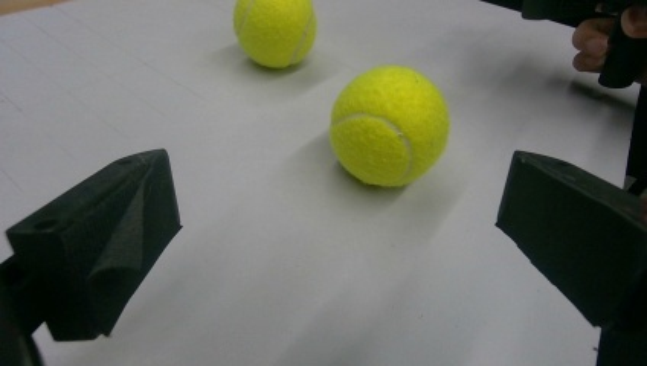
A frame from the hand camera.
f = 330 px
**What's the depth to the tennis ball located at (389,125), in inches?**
6.2 in.

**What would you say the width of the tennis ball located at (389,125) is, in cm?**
6.1 cm.

